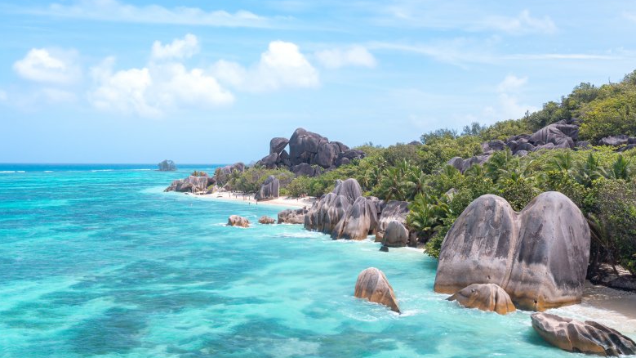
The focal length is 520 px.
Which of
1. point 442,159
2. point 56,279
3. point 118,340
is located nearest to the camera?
point 118,340

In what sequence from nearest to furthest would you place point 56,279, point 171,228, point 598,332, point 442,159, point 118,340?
1. point 598,332
2. point 118,340
3. point 56,279
4. point 171,228
5. point 442,159

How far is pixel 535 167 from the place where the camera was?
3803cm

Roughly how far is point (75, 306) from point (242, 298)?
26.7 feet

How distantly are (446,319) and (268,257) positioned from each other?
18972mm

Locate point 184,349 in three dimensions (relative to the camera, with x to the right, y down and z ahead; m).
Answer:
(-5.02, 6.46, 20.06)

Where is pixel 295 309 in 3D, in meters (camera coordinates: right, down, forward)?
(-1.07, 6.23, 25.01)

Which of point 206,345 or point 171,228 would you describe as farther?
point 171,228

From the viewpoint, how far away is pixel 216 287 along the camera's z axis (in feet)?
98.9

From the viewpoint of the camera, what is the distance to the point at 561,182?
90.1 feet

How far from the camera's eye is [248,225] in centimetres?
5667

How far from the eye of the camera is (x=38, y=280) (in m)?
32.9

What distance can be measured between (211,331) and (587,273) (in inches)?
744

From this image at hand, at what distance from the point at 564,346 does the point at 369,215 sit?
1114 inches

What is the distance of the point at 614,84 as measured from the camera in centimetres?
7292

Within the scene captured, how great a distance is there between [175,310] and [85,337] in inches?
175

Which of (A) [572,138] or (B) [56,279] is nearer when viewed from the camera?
(B) [56,279]

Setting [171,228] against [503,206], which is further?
[171,228]

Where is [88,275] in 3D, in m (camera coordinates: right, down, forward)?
(-14.55, 6.12, 34.11)

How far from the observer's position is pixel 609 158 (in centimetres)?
3486

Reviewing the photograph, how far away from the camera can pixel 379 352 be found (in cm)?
1892

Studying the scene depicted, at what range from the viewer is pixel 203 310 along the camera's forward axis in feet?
83.1

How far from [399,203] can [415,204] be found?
452 cm
